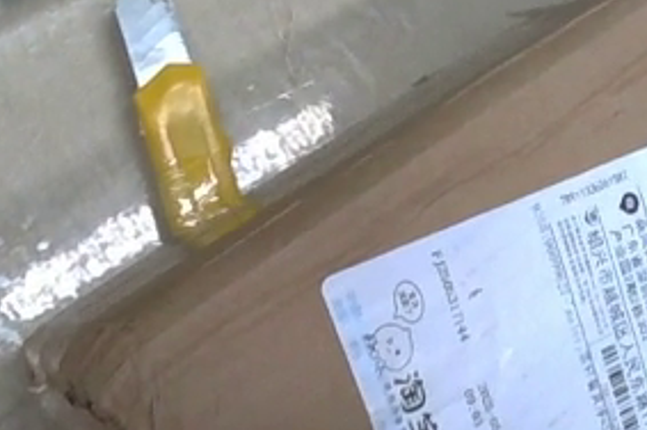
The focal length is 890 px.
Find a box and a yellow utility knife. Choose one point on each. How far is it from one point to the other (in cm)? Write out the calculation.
Box: pixel (204, 396), depth: about 16.3 cm
Yellow utility knife: pixel (204, 204), depth: about 27.0 cm
Gap across the image: about 5.4 cm
Depth gap = 27.0 - 16.3 = 10.7 cm
Total distance = sqrt(gap across the image^2 + depth gap^2) = sqrt(5.4^2 + 10.7^2) = 12.0 cm
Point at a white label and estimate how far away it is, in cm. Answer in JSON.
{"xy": [609, 330], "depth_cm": 19.6}
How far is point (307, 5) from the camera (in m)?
0.293
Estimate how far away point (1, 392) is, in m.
0.258
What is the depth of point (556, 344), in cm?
19.1
